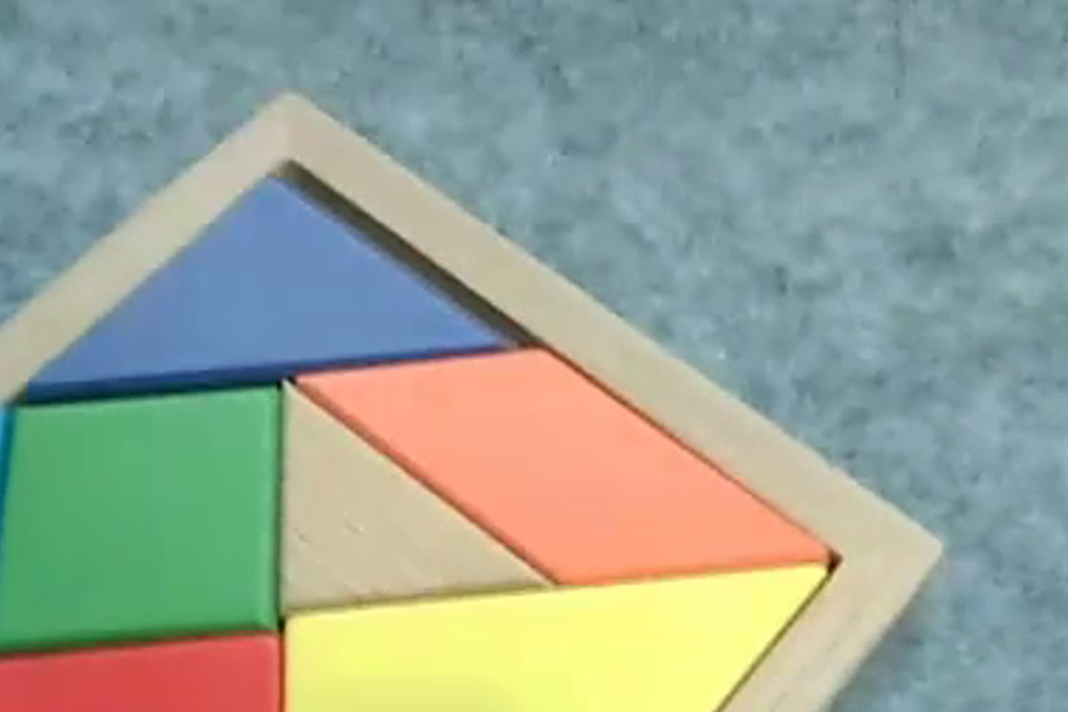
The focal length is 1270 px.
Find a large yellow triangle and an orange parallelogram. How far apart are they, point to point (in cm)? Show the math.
Large yellow triangle: pixel (507, 702), depth ≈ 15.4 cm
Orange parallelogram: pixel (546, 461), depth ≈ 16.9 cm
Difference in the image plane ≈ 3.0 cm
Depth difference = 16.9 - 15.4 = 1.5 cm
Straight-line distance = sqrt(difference in the image plane^2 + depth difference^2) = sqrt(3.0^2 + 1.5^2) = 3.4 cm
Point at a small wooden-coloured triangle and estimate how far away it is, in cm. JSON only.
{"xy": [368, 532], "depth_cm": 16.3}
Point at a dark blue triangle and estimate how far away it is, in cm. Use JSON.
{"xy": [261, 295], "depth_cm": 18.0}
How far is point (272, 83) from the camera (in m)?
0.201
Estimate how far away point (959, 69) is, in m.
0.204
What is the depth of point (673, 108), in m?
0.201
